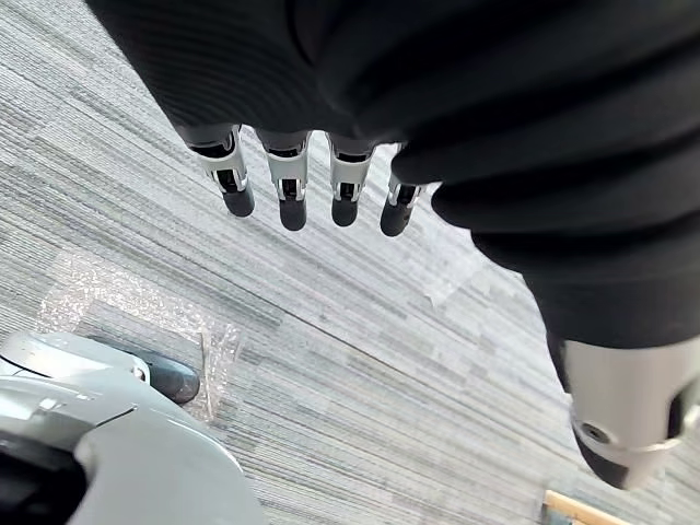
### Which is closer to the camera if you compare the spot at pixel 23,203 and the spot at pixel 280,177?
The nearer one is the spot at pixel 280,177.

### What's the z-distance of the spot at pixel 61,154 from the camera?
518 mm.

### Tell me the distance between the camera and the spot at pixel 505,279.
About 916 mm from the camera.

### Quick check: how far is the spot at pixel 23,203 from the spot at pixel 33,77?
Looks like 204 mm.

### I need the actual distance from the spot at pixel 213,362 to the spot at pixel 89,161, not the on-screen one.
Just about 385 mm.

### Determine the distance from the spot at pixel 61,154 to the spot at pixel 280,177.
About 584 mm apart.

